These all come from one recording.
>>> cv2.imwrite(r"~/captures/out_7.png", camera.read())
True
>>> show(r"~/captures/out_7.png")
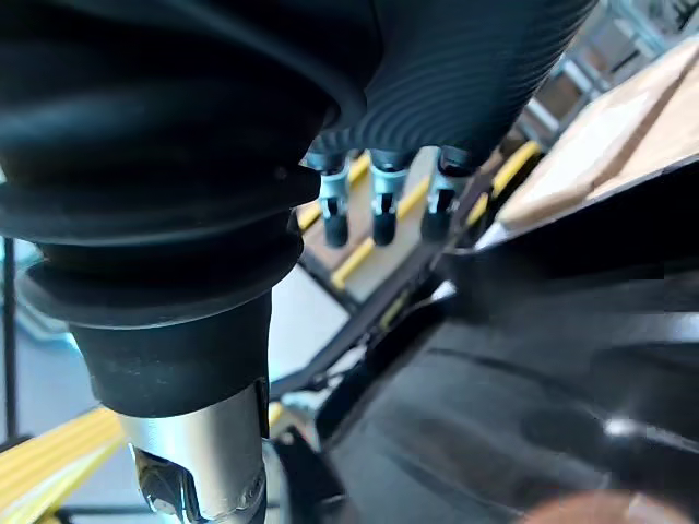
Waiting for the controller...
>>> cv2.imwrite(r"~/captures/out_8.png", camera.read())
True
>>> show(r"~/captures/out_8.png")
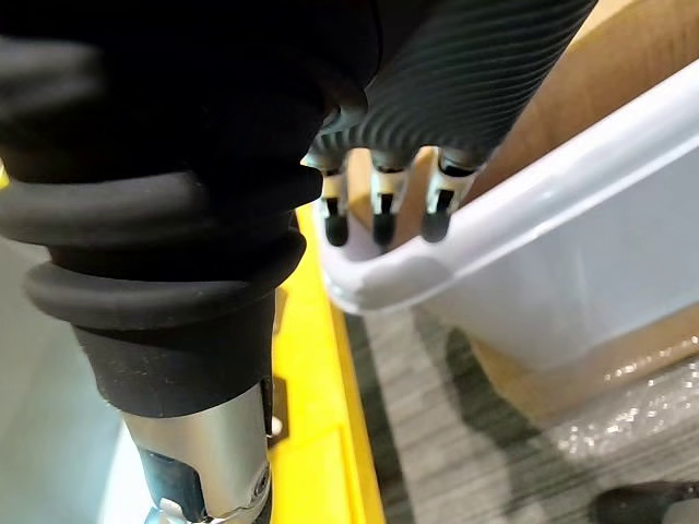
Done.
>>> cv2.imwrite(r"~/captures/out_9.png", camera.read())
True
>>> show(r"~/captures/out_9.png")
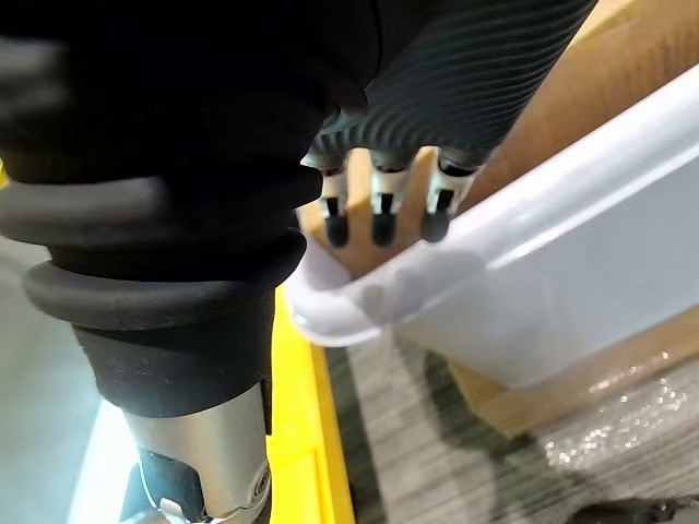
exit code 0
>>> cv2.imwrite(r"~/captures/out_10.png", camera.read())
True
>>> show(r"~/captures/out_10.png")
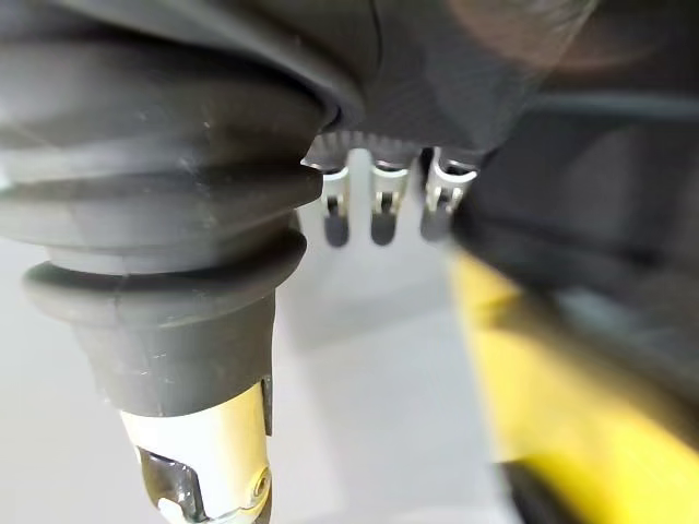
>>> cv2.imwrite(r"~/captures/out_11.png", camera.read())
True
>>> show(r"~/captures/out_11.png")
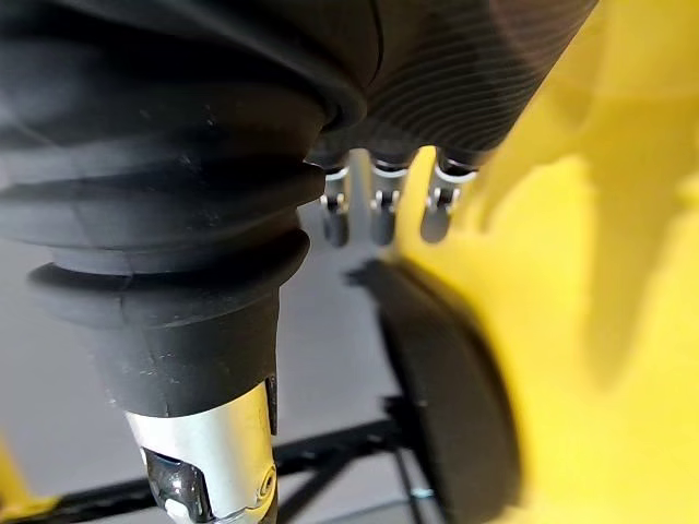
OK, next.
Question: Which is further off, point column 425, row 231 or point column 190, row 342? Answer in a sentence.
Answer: I think point column 425, row 231.

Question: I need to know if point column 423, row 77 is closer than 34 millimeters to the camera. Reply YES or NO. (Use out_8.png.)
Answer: NO

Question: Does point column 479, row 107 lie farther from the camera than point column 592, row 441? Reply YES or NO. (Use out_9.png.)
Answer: NO

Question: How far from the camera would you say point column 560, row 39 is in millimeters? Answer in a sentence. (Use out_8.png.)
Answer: It's 66 millimeters away.

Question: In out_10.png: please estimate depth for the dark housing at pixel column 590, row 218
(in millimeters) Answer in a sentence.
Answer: The depth is 133 millimeters.

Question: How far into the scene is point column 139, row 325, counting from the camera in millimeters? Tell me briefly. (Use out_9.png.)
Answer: 53 millimeters or so.

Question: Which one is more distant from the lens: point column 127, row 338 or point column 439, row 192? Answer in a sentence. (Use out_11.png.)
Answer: Point column 439, row 192 is further.

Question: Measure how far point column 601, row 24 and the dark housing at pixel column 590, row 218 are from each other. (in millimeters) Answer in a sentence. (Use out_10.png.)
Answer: They're about 67 millimeters apart.

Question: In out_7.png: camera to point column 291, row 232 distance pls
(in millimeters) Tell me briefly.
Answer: 74 millimeters.

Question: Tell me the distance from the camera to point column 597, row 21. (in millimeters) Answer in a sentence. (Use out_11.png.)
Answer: Point column 597, row 21 sits about 99 millimeters away.

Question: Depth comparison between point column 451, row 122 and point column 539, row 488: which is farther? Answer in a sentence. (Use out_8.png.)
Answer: Point column 539, row 488 is more distant.

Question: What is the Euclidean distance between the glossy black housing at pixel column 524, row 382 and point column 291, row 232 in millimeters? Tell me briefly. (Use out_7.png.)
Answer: Looks like 178 millimeters.

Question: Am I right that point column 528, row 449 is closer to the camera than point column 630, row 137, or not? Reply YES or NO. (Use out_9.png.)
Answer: NO

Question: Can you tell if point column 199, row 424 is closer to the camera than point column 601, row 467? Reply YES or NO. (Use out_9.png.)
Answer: YES

